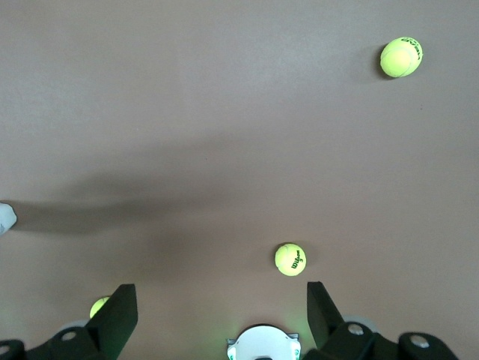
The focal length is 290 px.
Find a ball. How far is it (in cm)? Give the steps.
Location: (401, 56)
Endpoints: (388, 44), (414, 70)
Span in pixels = √((414 − 388)² + (70 − 44)²) = 37 px
True span ≈ 6.6 cm
Depth = focal length × true span ÷ span in pixels = 290 × 6.6 ÷ 37 = 51.7 cm
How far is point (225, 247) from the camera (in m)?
0.681
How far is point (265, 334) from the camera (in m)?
0.714
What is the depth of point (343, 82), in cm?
56.8
